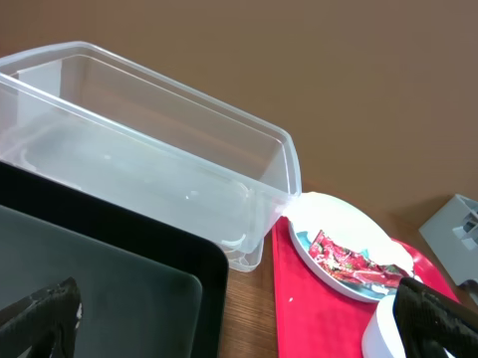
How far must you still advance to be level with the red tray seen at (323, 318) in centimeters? approx. 17.2 cm
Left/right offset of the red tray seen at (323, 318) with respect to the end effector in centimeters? right by 8.8 cm
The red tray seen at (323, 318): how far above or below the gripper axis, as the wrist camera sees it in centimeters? down by 21.1 cm
